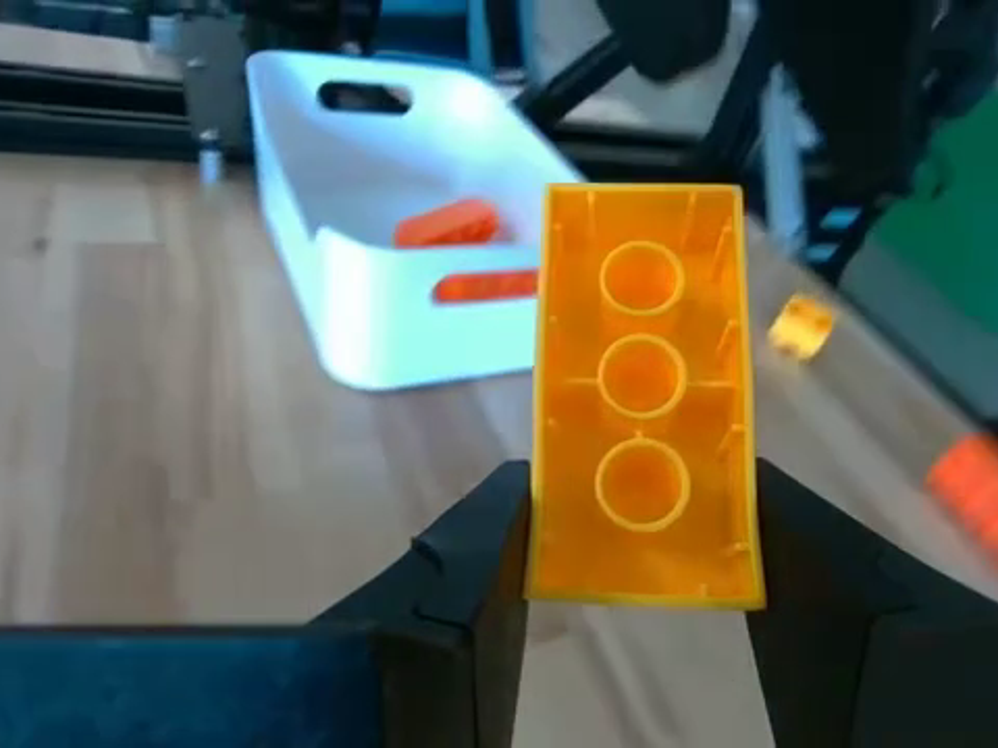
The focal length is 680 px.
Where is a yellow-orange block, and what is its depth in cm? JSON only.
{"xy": [645, 530], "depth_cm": 9.4}
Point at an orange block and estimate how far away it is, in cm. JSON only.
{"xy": [466, 221], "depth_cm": 37.6}
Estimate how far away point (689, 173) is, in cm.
59.6
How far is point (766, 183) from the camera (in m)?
0.580
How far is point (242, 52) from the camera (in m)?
0.442
